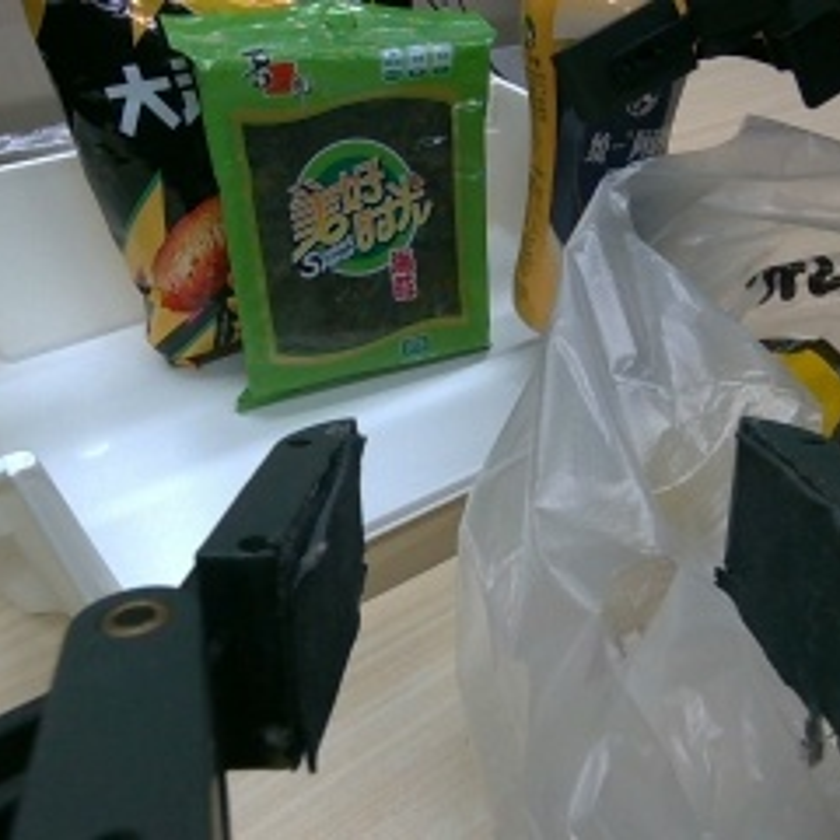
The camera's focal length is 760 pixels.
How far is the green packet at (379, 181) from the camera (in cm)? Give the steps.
Physical size ≈ 10.0 cm
Edges: (226, 212), (484, 161)
Apparent size = √((484 − 226)² + (212 − 161)²) = 263 px
Distance from the camera = focal length × physical size ÷ apparent size = 760 × 10.0 ÷ 263 = 28.9 cm
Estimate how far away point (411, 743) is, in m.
0.213
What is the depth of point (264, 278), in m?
0.281
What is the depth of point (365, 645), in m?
0.236
